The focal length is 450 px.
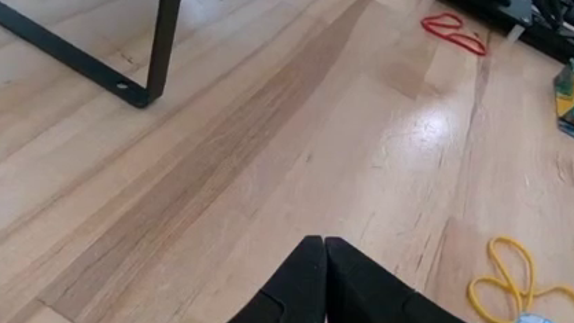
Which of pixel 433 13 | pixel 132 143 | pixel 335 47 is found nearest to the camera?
pixel 132 143

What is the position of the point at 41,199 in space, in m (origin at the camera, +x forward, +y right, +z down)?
(0.180, -0.100, 0.016)

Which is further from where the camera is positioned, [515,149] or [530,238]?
[515,149]

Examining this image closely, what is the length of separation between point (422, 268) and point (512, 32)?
403mm

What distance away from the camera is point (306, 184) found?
238mm

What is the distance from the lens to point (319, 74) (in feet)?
1.060

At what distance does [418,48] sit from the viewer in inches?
16.37

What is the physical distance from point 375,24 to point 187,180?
281 millimetres

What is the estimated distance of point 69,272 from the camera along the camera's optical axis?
16.3 cm

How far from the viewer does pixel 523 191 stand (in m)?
0.307

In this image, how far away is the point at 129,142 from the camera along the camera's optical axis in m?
0.218

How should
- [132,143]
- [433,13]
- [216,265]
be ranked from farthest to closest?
[433,13] → [132,143] → [216,265]

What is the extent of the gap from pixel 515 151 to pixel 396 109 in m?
0.103

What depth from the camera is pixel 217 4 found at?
34.5cm

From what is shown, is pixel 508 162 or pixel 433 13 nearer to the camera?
pixel 508 162

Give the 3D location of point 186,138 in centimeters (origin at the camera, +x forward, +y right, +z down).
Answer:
(23.2, -5.3, -1.2)

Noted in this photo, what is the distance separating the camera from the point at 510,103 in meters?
0.399

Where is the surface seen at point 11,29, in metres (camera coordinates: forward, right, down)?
(0.246, -0.152, -0.073)

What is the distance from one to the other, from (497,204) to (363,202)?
103 mm

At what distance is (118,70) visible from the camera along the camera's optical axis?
0.252 m

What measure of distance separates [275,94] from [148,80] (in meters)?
0.087

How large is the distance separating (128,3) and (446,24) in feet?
1.094

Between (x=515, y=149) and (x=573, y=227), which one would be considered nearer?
(x=573, y=227)
